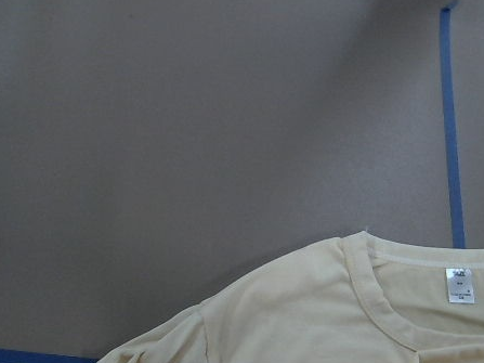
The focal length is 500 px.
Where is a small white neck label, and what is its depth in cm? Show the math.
Pixel: (460, 283)
Edges: (458, 267), (462, 303)
Size in pixels = √((462 - 458)² + (303 - 267)²) = 36 px
Actual size ≈ 2.5 cm
Distance from the camera = focal length · actual size / size in pixels = 500 · 2.5 / 36 = 34.7 cm
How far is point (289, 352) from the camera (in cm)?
31.1
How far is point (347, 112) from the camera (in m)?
0.384
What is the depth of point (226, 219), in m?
0.338
